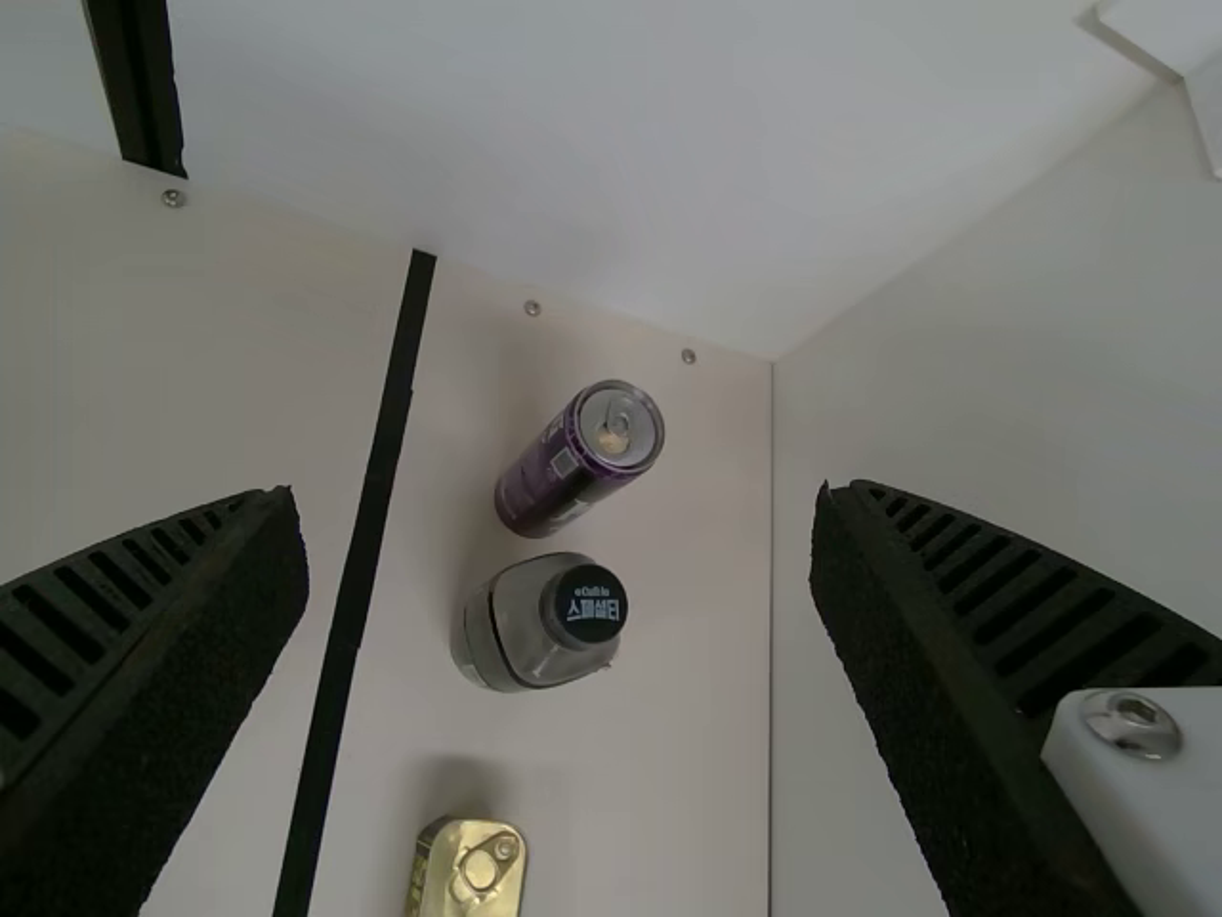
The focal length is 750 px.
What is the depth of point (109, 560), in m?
0.081
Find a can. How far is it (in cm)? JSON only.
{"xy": [604, 440], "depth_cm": 40.3}
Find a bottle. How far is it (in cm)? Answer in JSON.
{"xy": [541, 625], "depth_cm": 35.9}
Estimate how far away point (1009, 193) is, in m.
0.463
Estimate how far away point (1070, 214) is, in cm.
41.8
